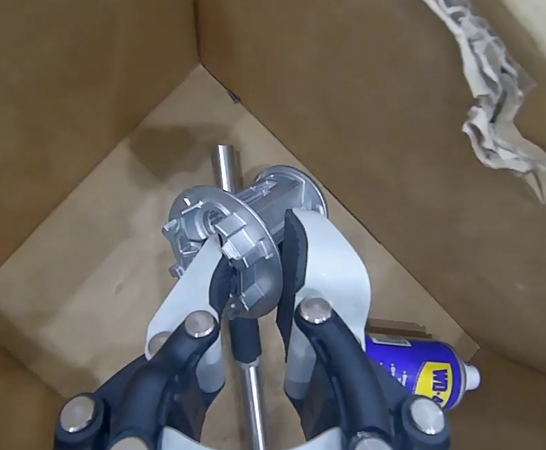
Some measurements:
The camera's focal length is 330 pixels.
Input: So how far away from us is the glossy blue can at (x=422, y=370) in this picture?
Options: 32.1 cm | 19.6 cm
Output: 19.6 cm
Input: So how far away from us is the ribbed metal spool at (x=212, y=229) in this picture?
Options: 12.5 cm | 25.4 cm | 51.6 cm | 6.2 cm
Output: 12.5 cm
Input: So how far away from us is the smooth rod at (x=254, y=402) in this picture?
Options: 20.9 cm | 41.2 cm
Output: 20.9 cm
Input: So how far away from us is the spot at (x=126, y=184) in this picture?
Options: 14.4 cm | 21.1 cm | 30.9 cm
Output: 21.1 cm
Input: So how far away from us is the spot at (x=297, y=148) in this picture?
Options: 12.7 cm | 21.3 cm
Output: 21.3 cm
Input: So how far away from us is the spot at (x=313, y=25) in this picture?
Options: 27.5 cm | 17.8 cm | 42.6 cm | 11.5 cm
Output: 11.5 cm
